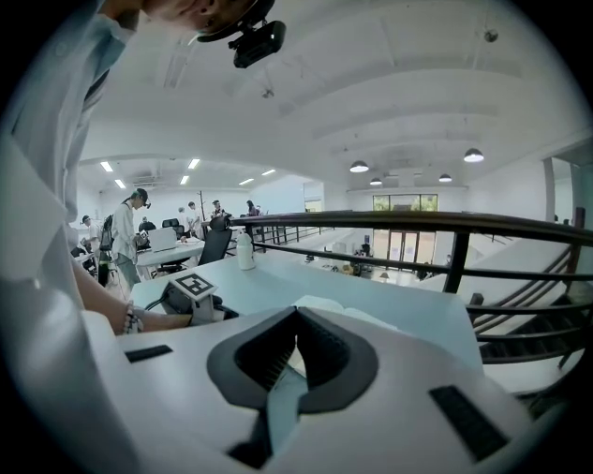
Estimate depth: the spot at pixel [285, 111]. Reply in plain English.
It's about 289 centimeters away.
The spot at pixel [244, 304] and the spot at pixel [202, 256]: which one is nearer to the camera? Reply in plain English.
The spot at pixel [244, 304], I think.
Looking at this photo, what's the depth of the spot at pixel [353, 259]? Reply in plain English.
It's roughly 68 centimeters from the lens.
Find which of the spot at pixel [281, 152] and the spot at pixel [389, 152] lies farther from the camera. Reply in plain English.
The spot at pixel [389, 152], by depth.
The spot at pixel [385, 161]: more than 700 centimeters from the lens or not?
No
